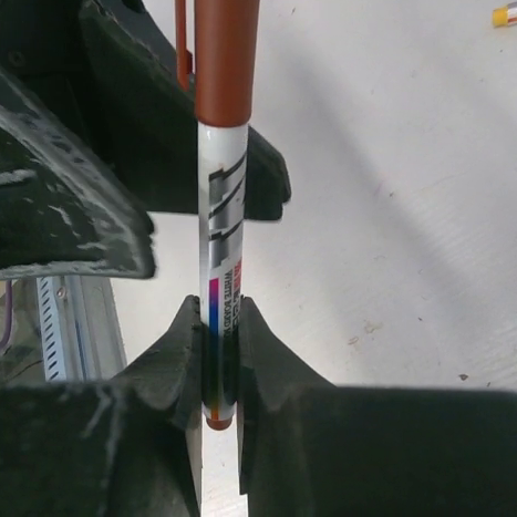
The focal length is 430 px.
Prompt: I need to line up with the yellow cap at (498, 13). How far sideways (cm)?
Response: right 15.6

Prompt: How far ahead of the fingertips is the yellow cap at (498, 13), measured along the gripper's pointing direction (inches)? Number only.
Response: 7.0

